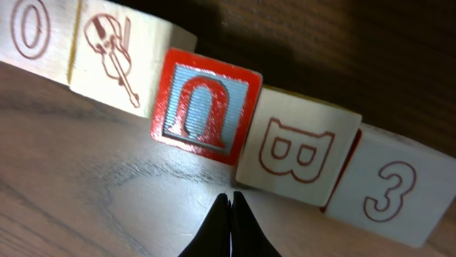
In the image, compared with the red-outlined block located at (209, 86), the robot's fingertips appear lower.
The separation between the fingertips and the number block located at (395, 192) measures 5.9cm.
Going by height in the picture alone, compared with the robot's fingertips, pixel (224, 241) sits lower.
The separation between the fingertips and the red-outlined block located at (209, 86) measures 5.4cm.
